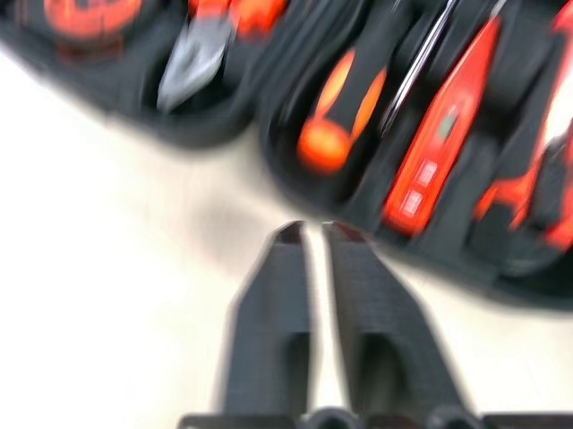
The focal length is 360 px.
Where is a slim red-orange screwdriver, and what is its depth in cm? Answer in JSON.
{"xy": [440, 148], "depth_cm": 13.7}
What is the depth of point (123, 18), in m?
0.150
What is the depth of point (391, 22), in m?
0.153
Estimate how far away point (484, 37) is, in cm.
15.2
